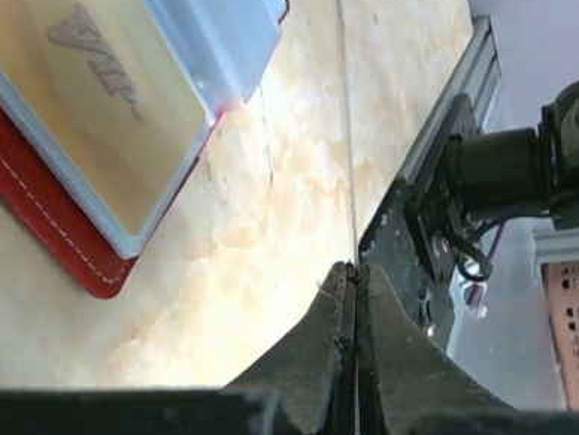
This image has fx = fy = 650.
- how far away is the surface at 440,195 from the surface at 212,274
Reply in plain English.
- The surface at 212,274 and the surface at 440,195 are 24.3 cm apart.
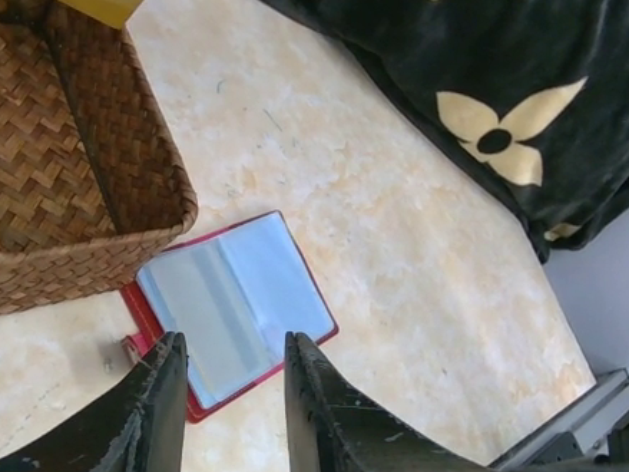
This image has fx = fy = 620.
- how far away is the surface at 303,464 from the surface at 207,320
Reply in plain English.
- The surface at 207,320 and the surface at 303,464 are 28.0 cm apart.
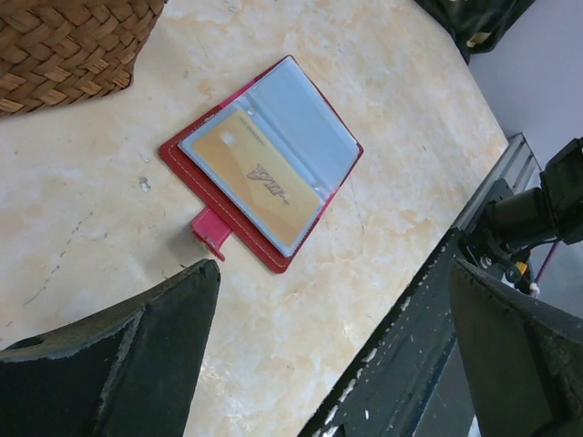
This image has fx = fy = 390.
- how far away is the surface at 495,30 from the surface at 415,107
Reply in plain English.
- The surface at 415,107 and the surface at 495,30 are 30.3 cm apart.
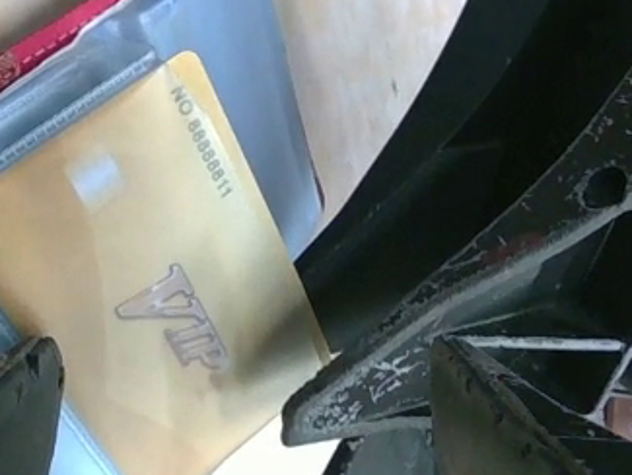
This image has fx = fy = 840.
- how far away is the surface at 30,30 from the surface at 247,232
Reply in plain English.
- The surface at 247,232 and the surface at 30,30 are 5.8 cm apart.
